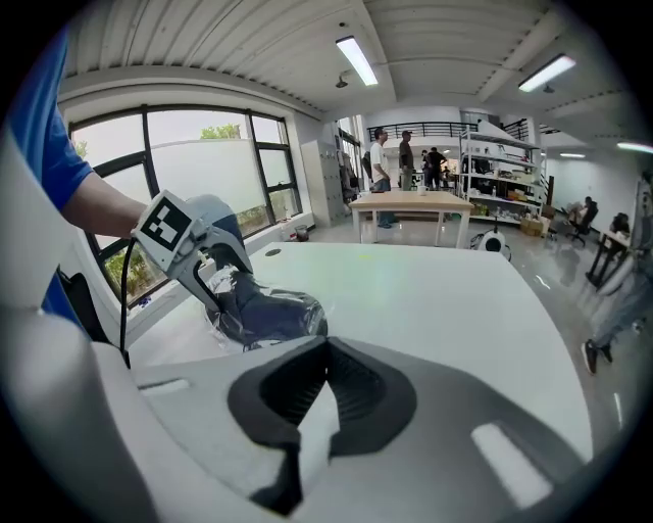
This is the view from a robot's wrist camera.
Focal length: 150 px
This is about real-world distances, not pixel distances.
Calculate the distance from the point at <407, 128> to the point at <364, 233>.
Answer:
~5.18 metres
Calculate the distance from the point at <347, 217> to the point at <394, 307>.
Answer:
~3.90 metres
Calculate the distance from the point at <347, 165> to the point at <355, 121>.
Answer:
~2.87 metres
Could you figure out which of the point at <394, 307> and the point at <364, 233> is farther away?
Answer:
the point at <364, 233>
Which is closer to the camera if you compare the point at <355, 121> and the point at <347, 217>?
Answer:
the point at <347, 217>
